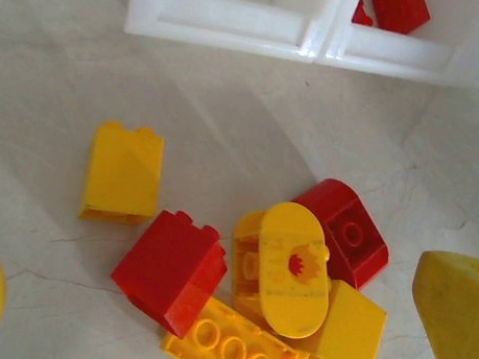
Compute the left/right, up/down and forward/back components of the move to the yellow plate seen at (232, 349), in the hand frame.
=> 1.3 centimeters right, 11.3 centimeters down, 6.0 centimeters forward
Side offset from my fingertips to the dark red rounded brick seen at (346, 229)?
=> 8.1 centimeters right
how far is the hand from the yellow brick seen at (122, 171) at the finger tips
=> 10.1 centimeters
The dark red rounded brick seen at (346, 229): how far in front of the fingers, along the direction the hand points?
=> 11.4 centimeters
